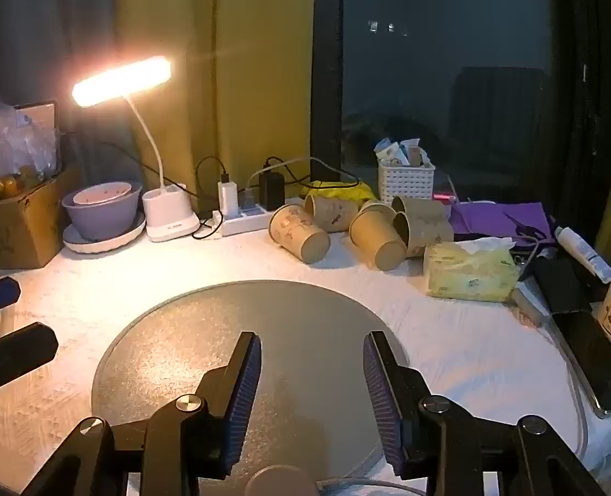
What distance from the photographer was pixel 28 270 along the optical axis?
0.452 m

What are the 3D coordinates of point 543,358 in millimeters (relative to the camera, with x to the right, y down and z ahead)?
(263, 122, 287)

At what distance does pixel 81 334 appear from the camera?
13.20 inches

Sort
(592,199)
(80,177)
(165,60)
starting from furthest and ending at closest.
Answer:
(592,199), (80,177), (165,60)

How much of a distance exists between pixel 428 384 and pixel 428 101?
678mm

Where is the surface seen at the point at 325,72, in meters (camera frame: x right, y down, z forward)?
(0.039, -0.361, 0.620)

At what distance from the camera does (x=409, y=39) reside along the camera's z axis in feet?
2.097

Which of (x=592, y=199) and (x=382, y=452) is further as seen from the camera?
(x=592, y=199)

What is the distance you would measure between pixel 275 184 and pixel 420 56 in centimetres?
46.8

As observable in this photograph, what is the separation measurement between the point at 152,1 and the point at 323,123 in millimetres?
428

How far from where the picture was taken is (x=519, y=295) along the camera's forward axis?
0.358 metres

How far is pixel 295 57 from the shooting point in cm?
53.7

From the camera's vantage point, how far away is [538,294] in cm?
37.8

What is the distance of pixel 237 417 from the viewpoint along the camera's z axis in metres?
0.079

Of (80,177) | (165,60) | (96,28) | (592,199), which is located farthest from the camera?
(592,199)

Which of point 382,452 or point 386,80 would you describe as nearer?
point 382,452

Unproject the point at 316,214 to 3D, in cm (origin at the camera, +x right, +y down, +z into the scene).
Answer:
(1.9, -5.6, 55.8)

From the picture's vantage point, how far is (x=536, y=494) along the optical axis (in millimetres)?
40

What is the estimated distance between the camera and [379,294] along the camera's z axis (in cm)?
42.5

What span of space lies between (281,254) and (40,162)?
51.8 cm

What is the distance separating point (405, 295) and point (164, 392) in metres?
0.309

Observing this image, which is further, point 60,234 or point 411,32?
point 411,32

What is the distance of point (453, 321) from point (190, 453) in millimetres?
365
